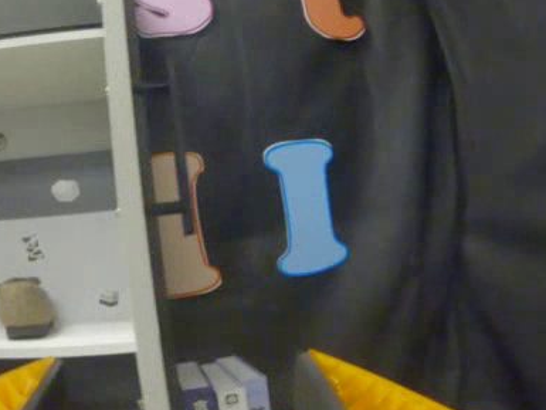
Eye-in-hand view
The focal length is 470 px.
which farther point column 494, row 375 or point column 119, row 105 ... Point column 494, row 375.
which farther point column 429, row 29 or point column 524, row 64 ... Point column 429, row 29.
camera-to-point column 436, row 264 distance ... 1069 mm.
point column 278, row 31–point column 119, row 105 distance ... 829 mm.
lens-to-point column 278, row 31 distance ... 996 mm.
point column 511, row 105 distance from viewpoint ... 941 mm.
